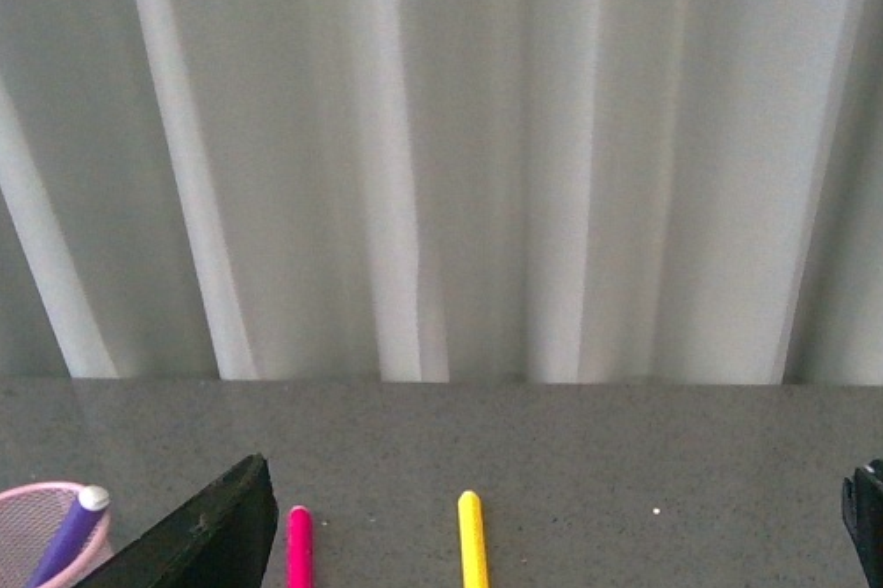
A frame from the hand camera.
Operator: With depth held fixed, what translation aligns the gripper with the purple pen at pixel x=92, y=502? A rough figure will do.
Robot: Left by 9 in and down by 8 in.
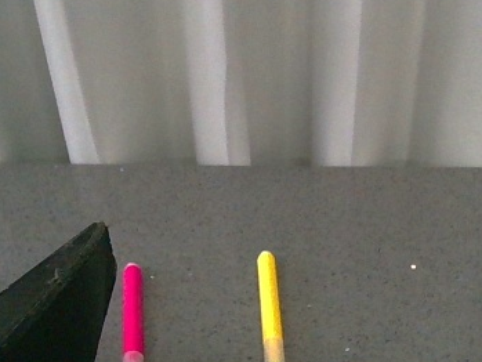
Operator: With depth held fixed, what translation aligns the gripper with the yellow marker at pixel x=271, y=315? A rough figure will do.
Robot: Left by 1 in and down by 12 in.
